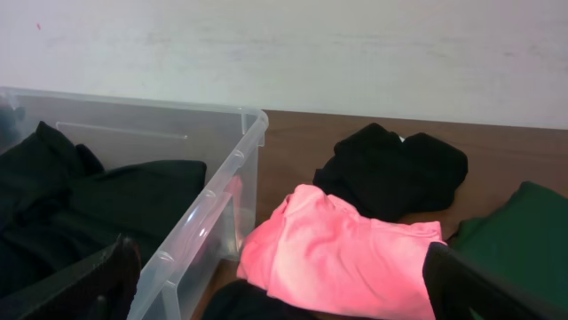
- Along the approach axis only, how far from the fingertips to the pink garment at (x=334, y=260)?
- I'd say 10.8 cm.
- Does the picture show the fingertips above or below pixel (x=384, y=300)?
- In the picture, the fingertips are above pixel (x=384, y=300).
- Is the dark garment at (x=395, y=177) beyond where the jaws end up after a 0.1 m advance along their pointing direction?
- yes
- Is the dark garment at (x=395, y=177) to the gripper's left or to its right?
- Going by the photo, right.
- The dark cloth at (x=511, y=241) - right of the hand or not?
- yes
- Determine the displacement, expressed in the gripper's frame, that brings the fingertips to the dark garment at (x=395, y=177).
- It's 13.5 cm right, 9.2 cm down and 23.4 cm forward.
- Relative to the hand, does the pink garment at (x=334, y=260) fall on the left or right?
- Right for the pink garment at (x=334, y=260).
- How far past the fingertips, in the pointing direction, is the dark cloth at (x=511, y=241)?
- Something like 11.8 cm.
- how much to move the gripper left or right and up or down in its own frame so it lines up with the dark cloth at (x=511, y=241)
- Aligning the claw with the dark cloth at (x=511, y=241) in gripper coordinates takes 19.2 cm right and 9.1 cm down.
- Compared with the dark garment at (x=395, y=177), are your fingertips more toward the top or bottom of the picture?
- The fingertips are nearer the bottom of the picture than the dark garment at (x=395, y=177).
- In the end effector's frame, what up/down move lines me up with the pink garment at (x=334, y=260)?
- Go 10.2 cm down.
